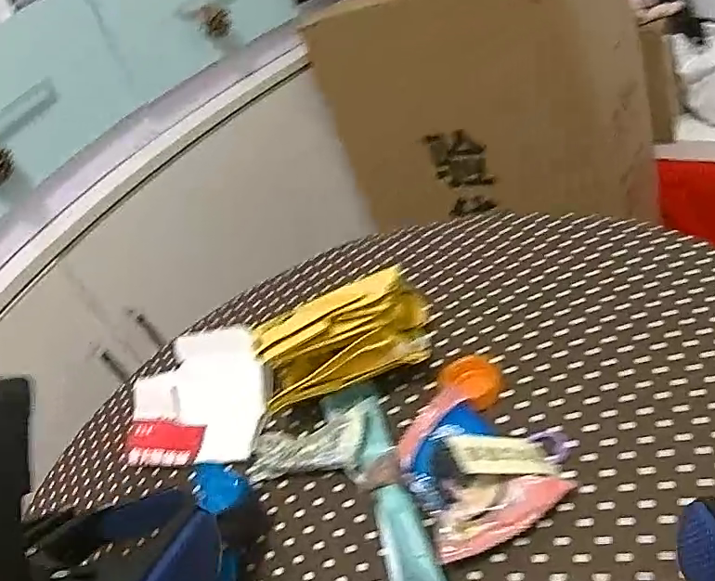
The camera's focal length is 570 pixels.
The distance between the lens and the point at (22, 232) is 71 centimeters.
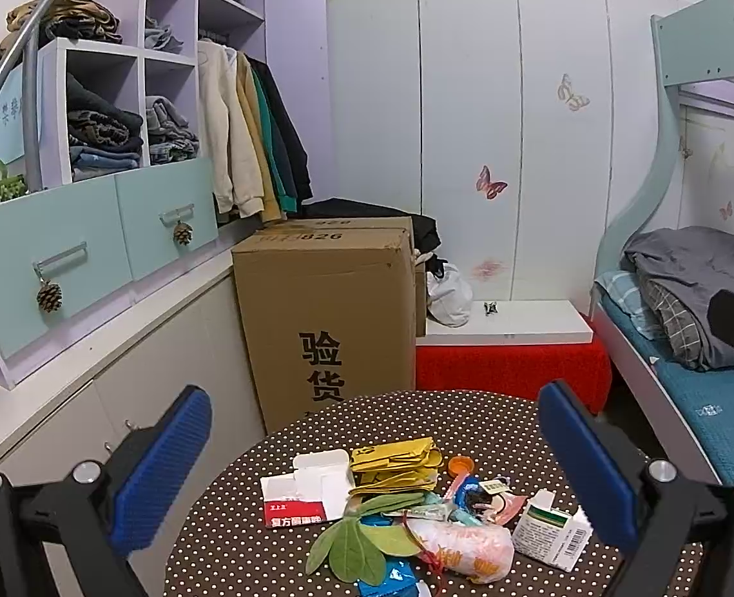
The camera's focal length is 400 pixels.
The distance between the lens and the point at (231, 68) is 99 centimeters.
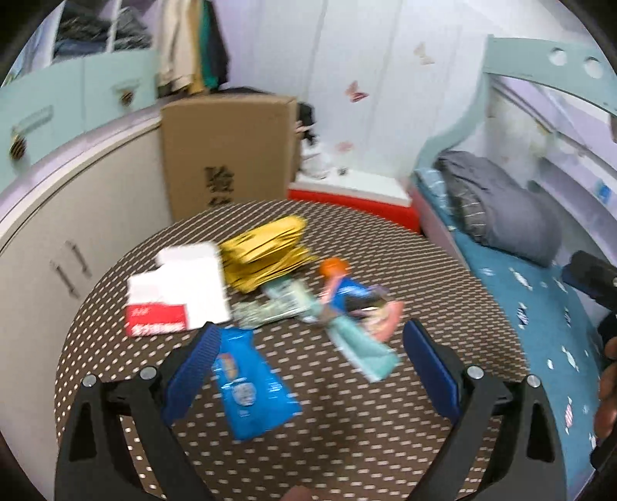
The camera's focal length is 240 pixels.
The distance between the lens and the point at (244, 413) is 15 centimeters.
